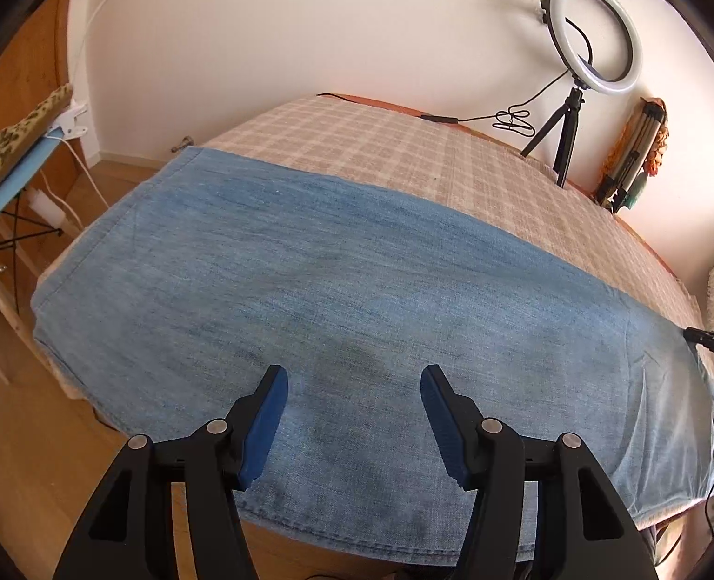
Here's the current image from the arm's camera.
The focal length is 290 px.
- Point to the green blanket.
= No green blanket in this image.
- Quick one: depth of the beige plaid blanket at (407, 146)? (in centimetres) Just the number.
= 32.6
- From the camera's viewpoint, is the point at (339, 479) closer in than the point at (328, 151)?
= Yes.
